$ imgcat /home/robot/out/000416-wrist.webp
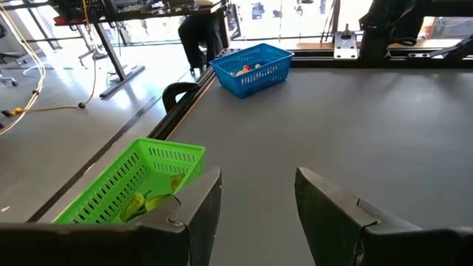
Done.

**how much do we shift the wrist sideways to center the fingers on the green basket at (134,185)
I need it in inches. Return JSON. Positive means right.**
{"right_in": -6.2}

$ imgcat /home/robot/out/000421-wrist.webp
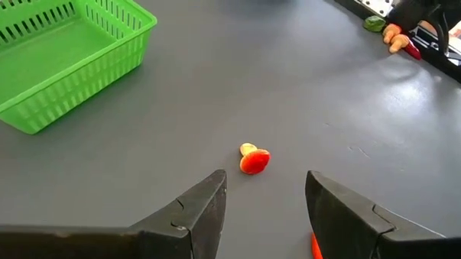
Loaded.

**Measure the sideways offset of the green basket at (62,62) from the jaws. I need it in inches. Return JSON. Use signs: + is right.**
{"right_in": -7.2}

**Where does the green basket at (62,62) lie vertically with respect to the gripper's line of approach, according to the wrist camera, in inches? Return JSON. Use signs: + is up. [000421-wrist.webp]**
{"up_in": 1.8}

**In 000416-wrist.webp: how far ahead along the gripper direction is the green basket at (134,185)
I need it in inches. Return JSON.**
{"value_in": 7.5}

